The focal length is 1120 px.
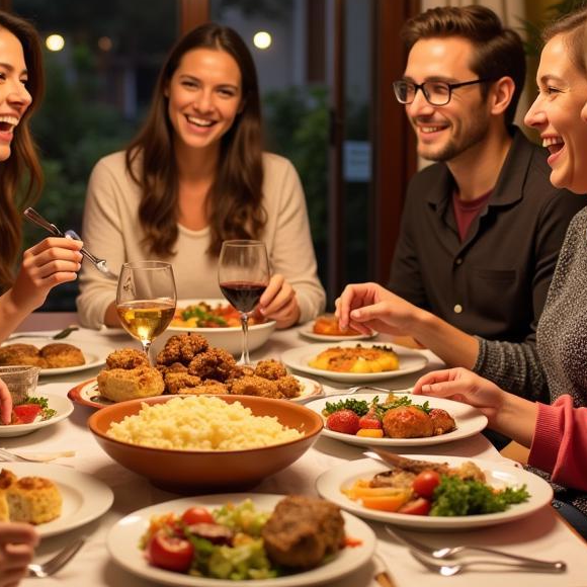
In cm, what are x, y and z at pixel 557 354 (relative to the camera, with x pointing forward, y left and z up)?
(220, -50, -12)

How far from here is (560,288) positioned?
91.5 inches

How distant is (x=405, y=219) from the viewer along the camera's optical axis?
3344 mm

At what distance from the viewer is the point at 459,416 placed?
6.22ft

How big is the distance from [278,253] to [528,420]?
1.63m

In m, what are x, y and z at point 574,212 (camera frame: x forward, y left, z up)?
(2.86, -0.70, 0.21)

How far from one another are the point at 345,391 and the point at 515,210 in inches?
39.8

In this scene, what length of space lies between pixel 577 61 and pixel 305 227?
144 cm

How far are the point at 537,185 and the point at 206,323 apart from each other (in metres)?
0.98

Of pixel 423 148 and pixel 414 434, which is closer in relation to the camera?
pixel 414 434

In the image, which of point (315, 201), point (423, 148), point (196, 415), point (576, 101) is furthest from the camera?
point (315, 201)

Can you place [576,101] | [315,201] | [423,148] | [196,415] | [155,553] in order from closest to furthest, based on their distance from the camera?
[155,553] < [196,415] < [576,101] < [423,148] < [315,201]

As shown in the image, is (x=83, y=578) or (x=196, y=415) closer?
(x=83, y=578)

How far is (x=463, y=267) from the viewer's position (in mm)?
3024

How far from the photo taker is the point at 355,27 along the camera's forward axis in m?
4.76

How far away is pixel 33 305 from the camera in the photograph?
7.27 feet

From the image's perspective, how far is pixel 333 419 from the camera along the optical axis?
5.92 ft

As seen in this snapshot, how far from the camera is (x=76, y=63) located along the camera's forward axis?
5.60 meters

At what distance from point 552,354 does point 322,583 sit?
115 centimetres

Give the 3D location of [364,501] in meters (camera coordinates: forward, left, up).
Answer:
(1.47, -0.09, -0.27)

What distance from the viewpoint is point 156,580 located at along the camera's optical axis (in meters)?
1.20

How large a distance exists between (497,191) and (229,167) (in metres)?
0.93
